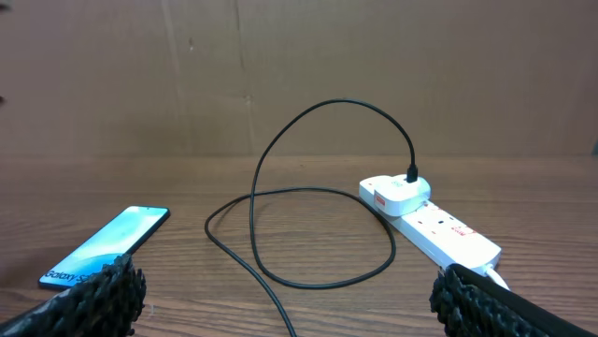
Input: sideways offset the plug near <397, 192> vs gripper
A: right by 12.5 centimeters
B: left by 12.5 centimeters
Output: A
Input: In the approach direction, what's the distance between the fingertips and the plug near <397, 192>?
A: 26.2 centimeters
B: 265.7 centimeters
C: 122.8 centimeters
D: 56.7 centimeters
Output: A
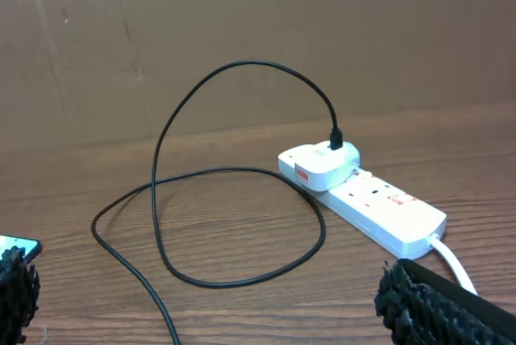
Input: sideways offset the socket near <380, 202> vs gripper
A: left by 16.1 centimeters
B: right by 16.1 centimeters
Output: B
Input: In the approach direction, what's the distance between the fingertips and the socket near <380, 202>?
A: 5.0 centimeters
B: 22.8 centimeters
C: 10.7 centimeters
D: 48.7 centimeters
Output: B
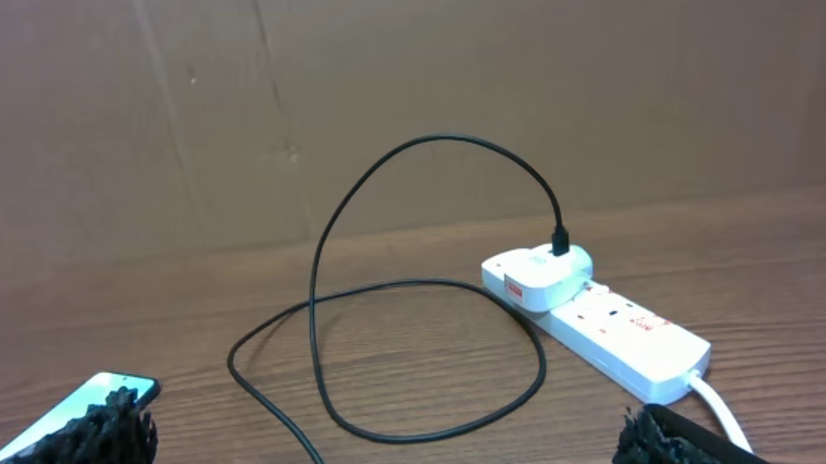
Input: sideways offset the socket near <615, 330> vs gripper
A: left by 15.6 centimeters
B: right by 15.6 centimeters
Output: B
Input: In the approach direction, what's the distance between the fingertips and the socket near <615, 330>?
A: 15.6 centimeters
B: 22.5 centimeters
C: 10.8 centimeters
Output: B
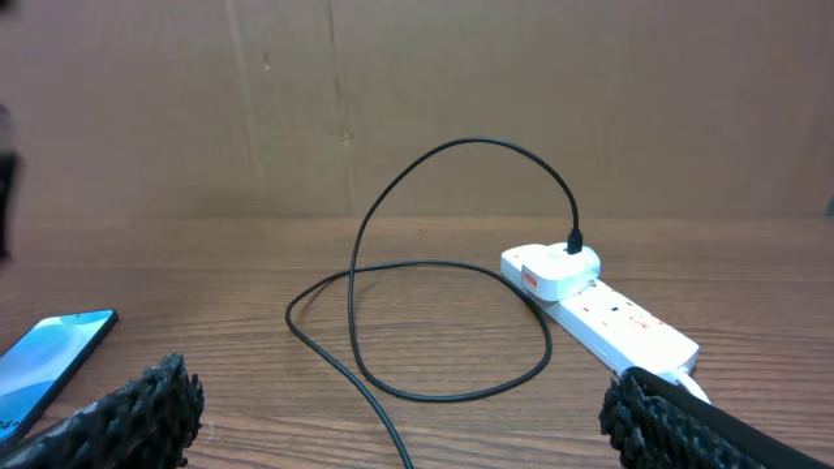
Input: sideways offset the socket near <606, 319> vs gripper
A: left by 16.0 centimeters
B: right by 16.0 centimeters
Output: B
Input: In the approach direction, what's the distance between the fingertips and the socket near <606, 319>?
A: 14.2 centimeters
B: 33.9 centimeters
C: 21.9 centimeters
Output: C
